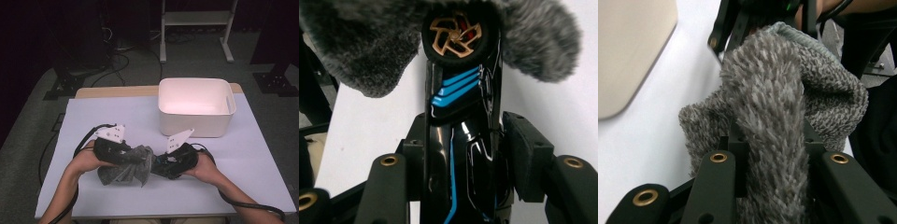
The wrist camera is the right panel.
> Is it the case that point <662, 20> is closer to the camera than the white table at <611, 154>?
No.
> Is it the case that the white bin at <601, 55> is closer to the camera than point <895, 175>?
Yes.
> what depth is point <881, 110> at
35.4 centimeters.
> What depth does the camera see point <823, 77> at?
10.1 centimeters.
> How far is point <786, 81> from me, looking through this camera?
8.0 centimeters.
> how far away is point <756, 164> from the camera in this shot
7.6 centimeters.
